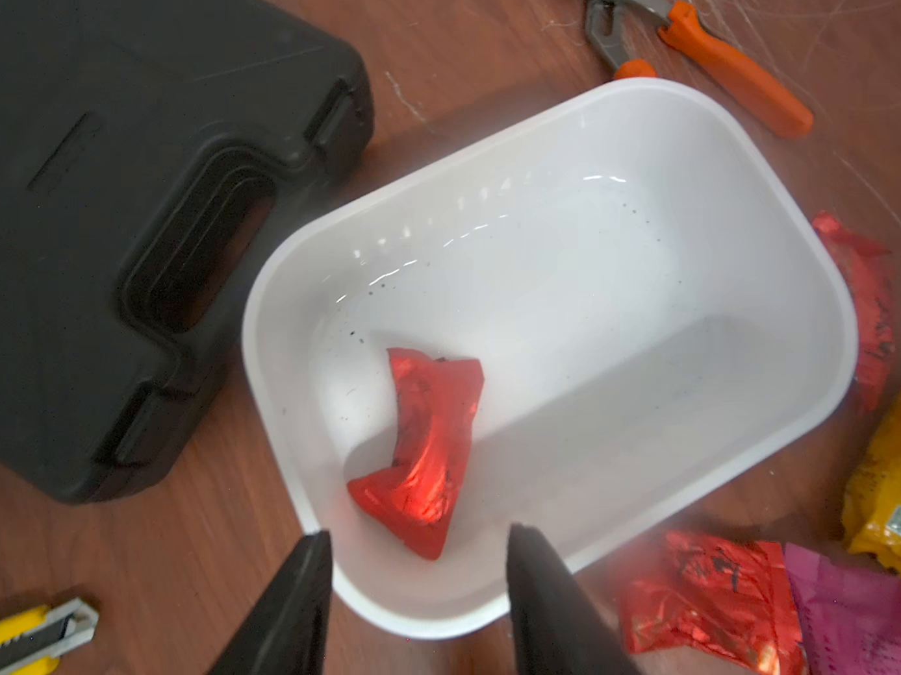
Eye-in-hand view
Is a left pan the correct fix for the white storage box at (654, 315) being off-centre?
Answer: no
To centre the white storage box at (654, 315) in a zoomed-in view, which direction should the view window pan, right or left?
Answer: right
